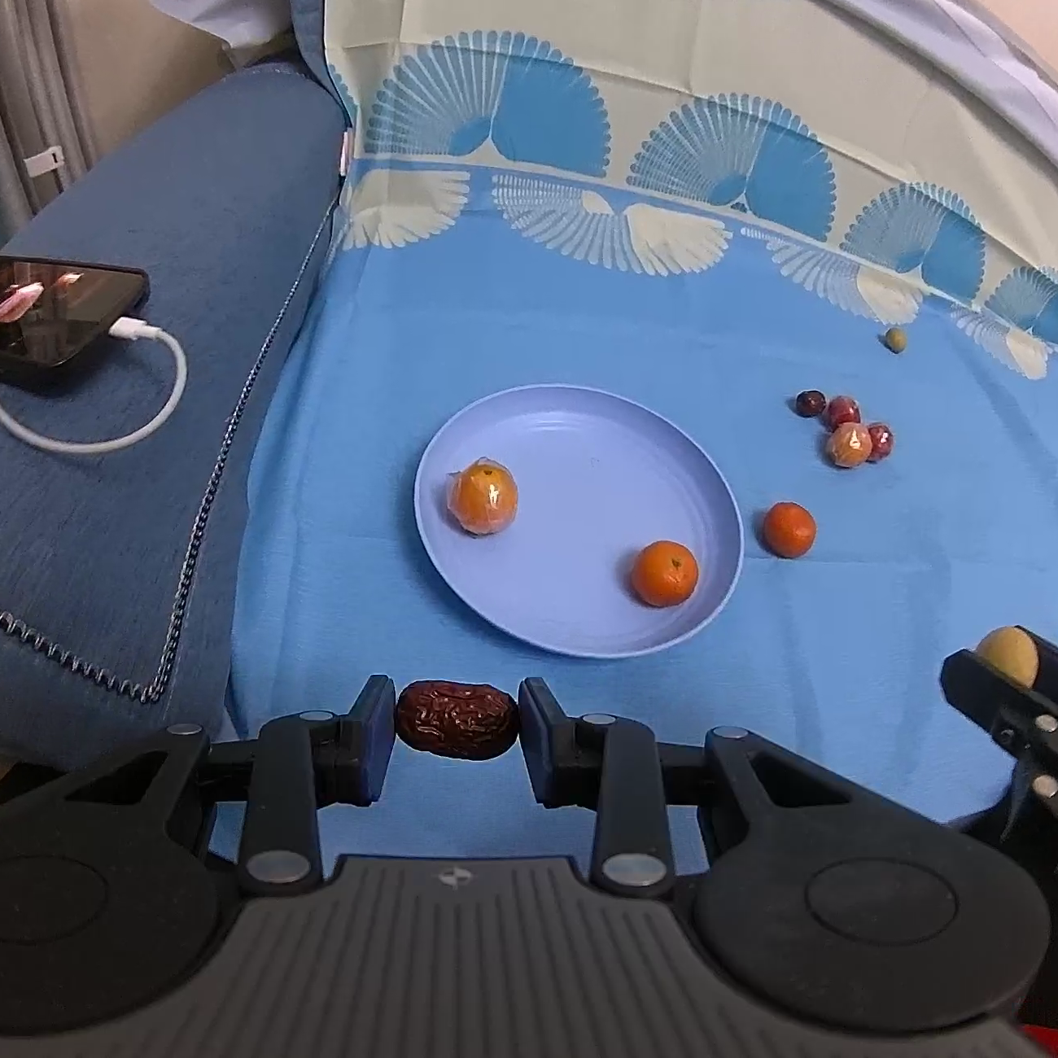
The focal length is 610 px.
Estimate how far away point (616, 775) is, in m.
0.083
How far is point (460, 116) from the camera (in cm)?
52.7
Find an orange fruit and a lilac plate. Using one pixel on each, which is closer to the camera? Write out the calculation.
Orange fruit: pixel (665, 574), depth ≈ 31.9 cm
Lilac plate: pixel (610, 479), depth ≈ 38.2 cm
Depths: 31.9 < 38.2
Answer: orange fruit
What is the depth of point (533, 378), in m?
0.442
